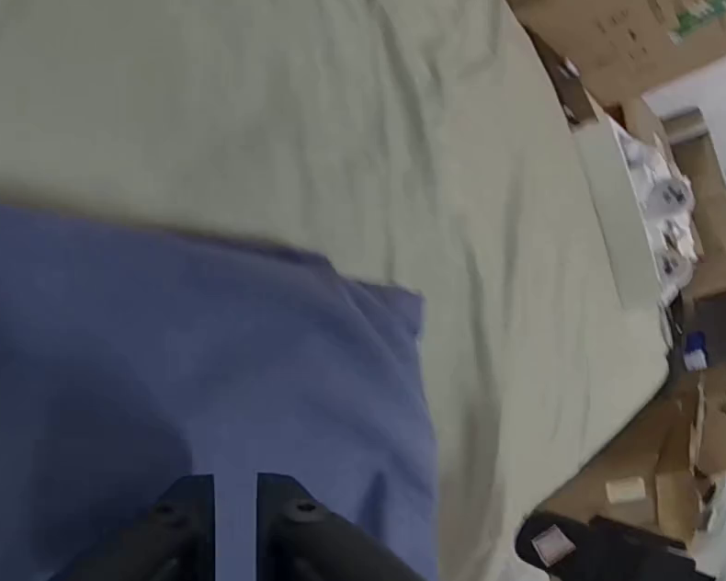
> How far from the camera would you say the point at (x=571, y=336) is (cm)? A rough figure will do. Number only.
50
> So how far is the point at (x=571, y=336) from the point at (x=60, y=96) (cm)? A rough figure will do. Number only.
48
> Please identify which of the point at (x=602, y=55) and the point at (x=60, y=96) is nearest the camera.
point at (x=60, y=96)
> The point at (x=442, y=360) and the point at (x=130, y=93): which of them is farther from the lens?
point at (x=442, y=360)
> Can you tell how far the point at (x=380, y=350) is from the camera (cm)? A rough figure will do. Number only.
22
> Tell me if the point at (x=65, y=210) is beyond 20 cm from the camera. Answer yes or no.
No
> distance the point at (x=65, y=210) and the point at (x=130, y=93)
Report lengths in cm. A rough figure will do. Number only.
6
